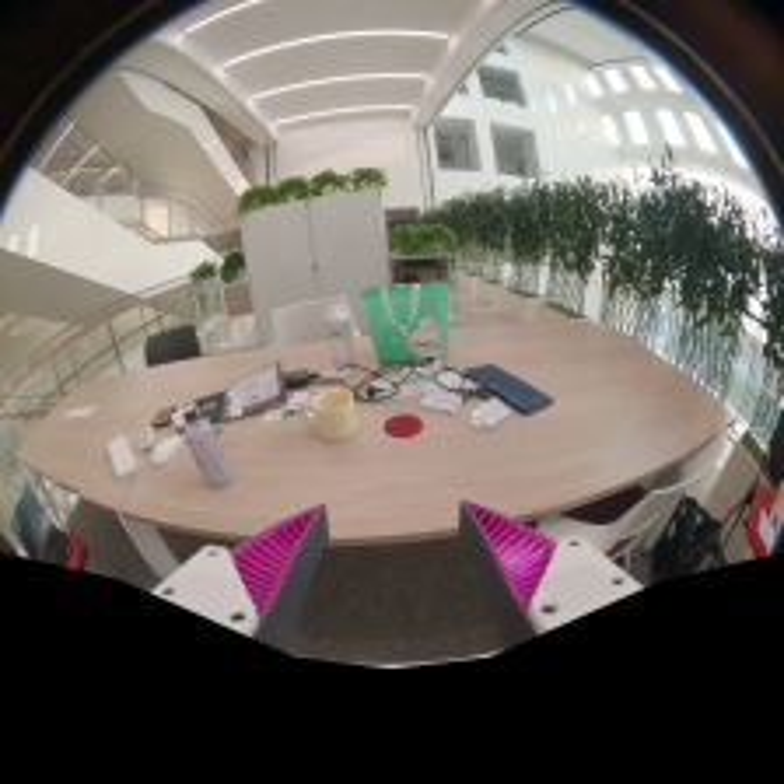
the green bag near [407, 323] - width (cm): 25.2
